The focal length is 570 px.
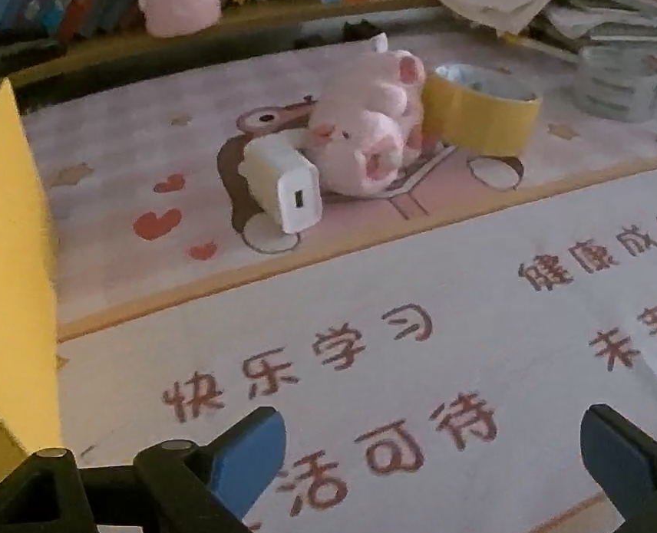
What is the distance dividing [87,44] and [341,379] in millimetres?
542

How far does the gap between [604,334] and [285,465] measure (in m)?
0.17

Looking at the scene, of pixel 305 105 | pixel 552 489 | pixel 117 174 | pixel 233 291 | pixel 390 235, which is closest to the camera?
pixel 552 489

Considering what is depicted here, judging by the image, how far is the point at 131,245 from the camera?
0.35m

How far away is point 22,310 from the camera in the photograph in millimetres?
246

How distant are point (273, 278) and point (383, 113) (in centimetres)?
12.5

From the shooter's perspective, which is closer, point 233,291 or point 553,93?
point 233,291

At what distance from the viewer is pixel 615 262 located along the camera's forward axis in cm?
30.5

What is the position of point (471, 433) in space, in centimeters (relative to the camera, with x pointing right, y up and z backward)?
(5.9, -7.1, -23.1)

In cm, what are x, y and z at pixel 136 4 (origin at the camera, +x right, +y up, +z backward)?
(-23.9, 30.4, -60.3)

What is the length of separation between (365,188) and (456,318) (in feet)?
0.36

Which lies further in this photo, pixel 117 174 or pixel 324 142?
pixel 117 174

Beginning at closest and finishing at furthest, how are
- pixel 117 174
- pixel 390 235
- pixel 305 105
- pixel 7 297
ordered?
pixel 7 297
pixel 390 235
pixel 117 174
pixel 305 105

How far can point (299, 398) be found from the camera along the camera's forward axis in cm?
25.4

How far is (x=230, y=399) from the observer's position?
0.26 meters

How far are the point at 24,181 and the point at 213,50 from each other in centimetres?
41.9

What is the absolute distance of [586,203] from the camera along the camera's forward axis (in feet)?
1.16

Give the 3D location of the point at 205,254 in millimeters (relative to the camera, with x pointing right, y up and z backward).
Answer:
(-74, 7, -340)

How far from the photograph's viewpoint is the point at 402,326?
28.3cm

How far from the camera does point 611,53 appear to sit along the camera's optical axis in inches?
18.68

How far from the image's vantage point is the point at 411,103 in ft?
1.21

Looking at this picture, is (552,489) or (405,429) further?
(405,429)

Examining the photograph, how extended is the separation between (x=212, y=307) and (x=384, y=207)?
127 mm
